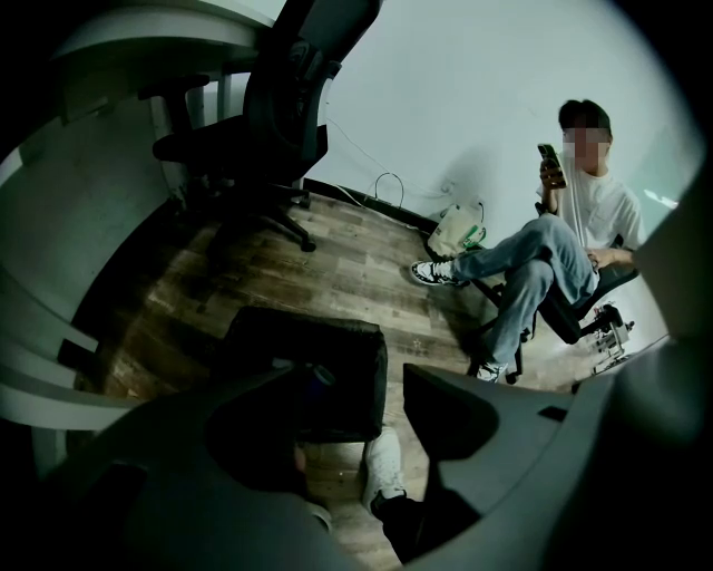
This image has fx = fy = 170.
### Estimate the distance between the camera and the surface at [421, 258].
99.6 centimeters

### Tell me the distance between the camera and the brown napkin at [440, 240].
I can't answer that: there isn't a brown napkin in the photo.

